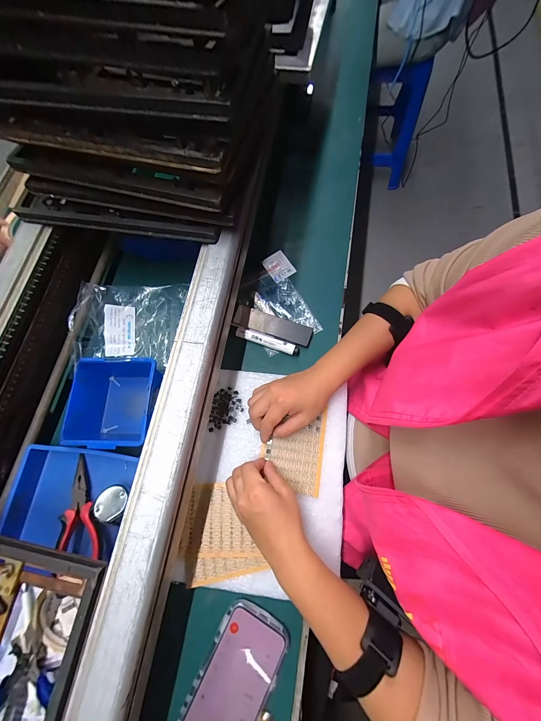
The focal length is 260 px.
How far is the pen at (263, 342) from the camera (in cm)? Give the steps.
Edge pixels: (235, 331), (298, 352)
Actual size parallel to the image plane ≈ 10.5 cm
Apparent size = √((298 − 235)² + (352 − 331)²) = 66 px
Depth = focal length × actual size ÷ apparent size = 260 × 10.5 ÷ 66 = 41.4 cm
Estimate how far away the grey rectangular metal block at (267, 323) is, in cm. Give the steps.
Edge pixels: (234, 314), (311, 339)
Actual size parallel to the image plane ≈ 13.1 cm
Apparent size = √((311 − 234)² + (339 − 314)²) = 81 px
Depth = focal length × actual size ÷ apparent size = 260 × 13.1 ÷ 81 = 42.0 cm
